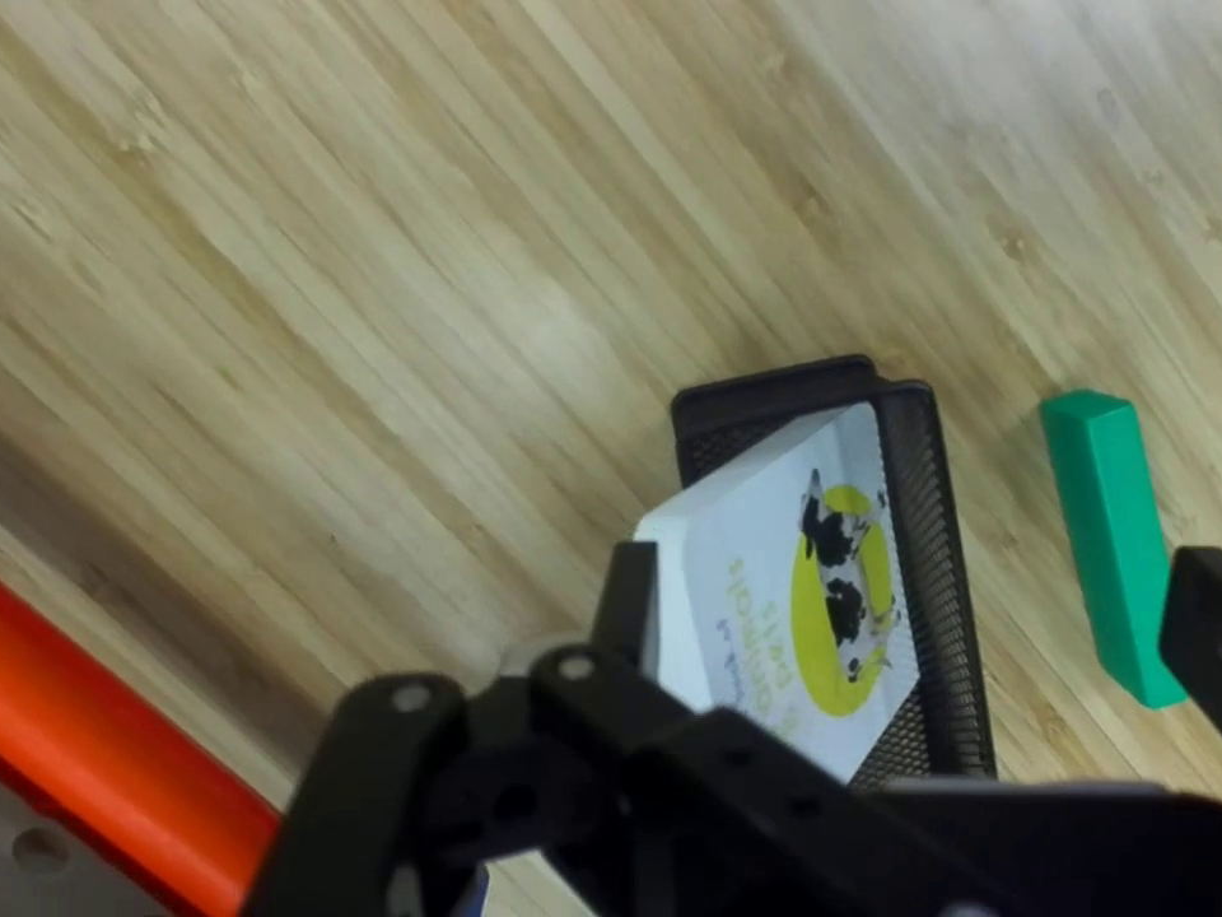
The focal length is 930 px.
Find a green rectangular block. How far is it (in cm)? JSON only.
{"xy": [1092, 428], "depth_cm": 24.8}
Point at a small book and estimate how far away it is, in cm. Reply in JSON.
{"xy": [780, 645], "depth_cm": 21.0}
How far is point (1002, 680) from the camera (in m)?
0.294
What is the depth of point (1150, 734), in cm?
30.5
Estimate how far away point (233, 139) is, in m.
0.233
